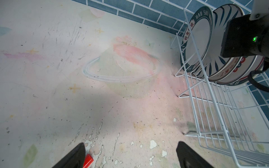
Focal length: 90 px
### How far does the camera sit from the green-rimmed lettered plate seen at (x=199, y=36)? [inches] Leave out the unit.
11.6

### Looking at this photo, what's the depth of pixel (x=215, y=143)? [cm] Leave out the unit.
29.3

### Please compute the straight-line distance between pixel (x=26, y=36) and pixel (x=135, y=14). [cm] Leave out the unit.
39.3

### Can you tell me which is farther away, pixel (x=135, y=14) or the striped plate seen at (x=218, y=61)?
pixel (x=135, y=14)

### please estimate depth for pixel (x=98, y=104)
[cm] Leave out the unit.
23.5

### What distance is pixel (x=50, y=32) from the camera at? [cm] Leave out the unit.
27.0

